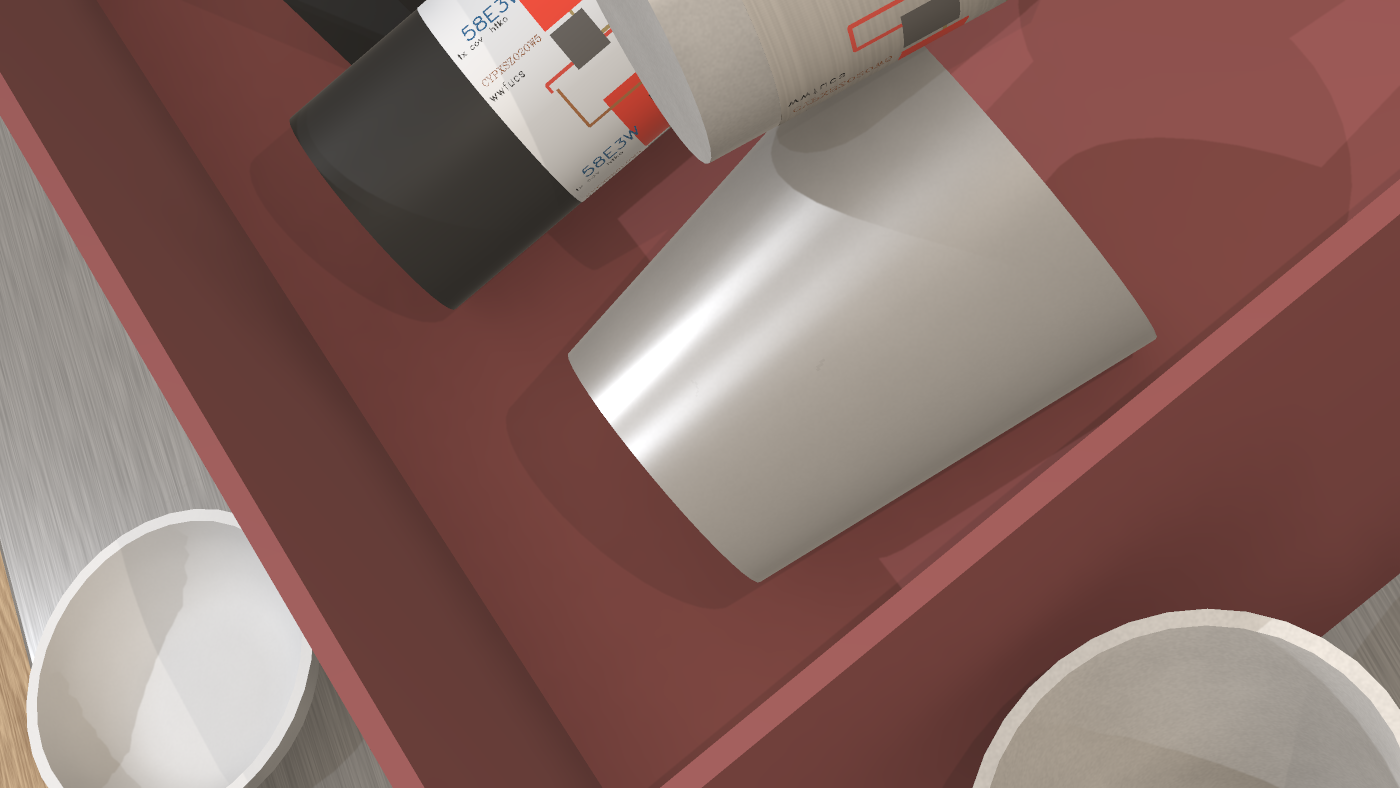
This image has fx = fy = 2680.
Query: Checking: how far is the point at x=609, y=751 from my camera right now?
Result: The depth is 59.1 cm.
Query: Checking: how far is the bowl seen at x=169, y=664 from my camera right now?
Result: The depth is 64.9 cm.
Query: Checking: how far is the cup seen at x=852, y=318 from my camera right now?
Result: The depth is 51.9 cm.
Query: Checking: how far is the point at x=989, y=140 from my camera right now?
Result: The depth is 51.0 cm.
